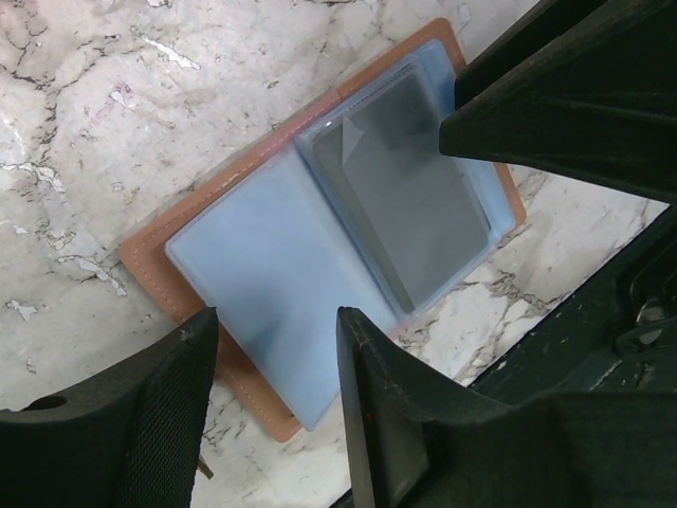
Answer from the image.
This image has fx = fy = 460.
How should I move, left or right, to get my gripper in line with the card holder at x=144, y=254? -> Left
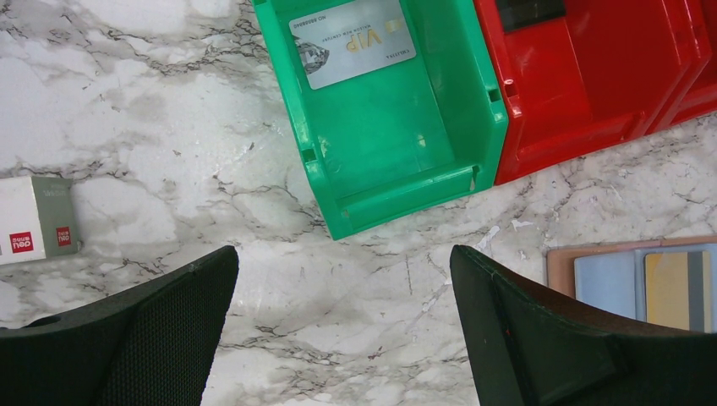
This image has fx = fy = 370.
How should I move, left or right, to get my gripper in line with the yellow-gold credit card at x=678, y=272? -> Right
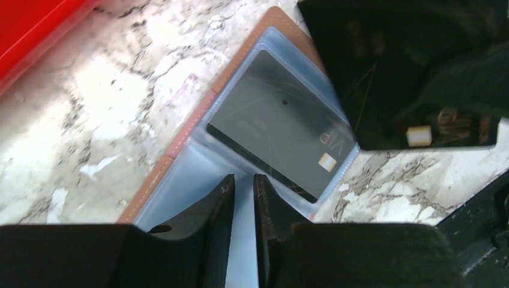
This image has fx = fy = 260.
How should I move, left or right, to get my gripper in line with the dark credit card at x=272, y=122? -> Right
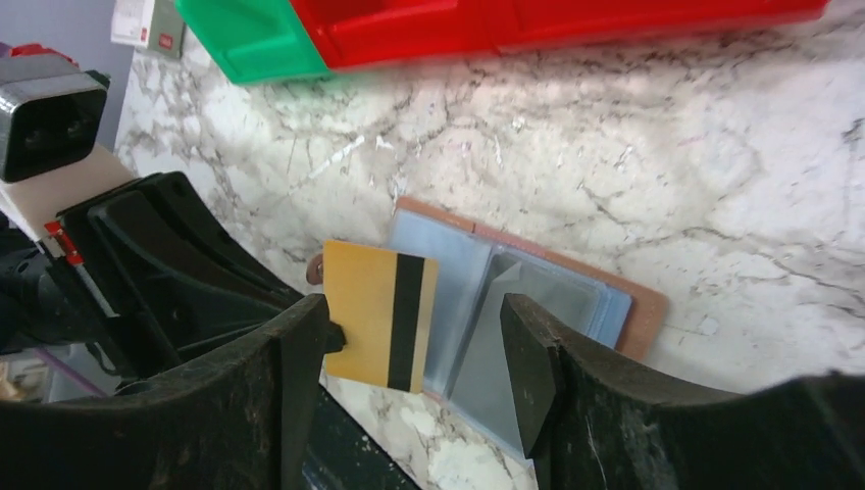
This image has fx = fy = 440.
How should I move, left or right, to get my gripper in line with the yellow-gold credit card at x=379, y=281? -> Left
